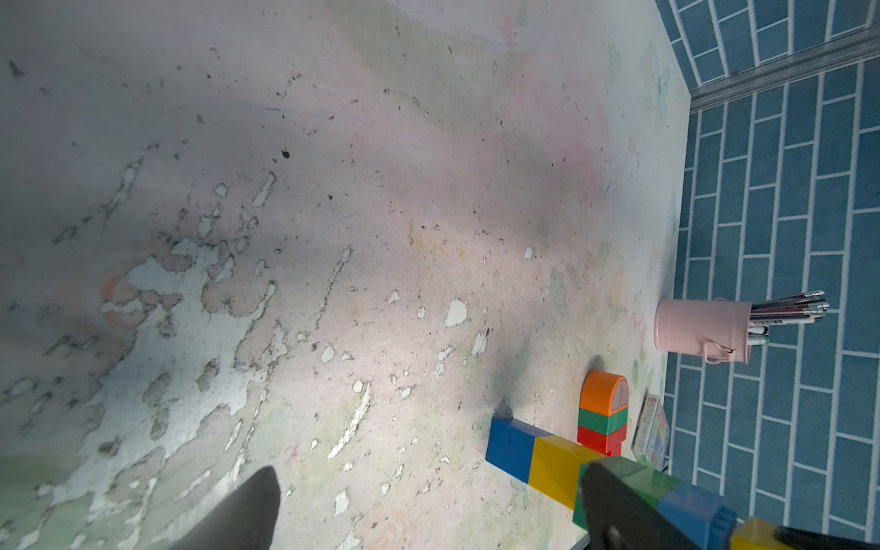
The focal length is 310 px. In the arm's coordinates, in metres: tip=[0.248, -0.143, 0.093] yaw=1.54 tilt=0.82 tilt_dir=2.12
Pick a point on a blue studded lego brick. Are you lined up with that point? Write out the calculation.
Blue studded lego brick: pixel (511, 434)
Where the gripper would land if lowered vertically: (321, 393)
Gap right in the picture ~ 0.139 m
Gap up in the picture ~ -0.058 m
Picture right, in the arm's axes = (cos(yaw), sin(yaw)) = (cos(1.54), sin(1.54)) = (0.031, 1.000)
Picture up, in the arm's axes = (-sin(yaw), cos(yaw)) = (-1.000, 0.031)
Move = gap right * picture right + gap up * picture up = 0.139 * (0.031, 1.000) + (-0.058) * (-1.000, 0.031) = (0.062, 0.137) m
Target = tip + move = (0.248, -0.143) + (0.062, 0.137) = (0.310, -0.006) m
Distance to move = sqrt(0.062**2 + 0.137**2) = 0.150 m
Lined up (within 0.02 m)? 0.150 >= 0.02, so no
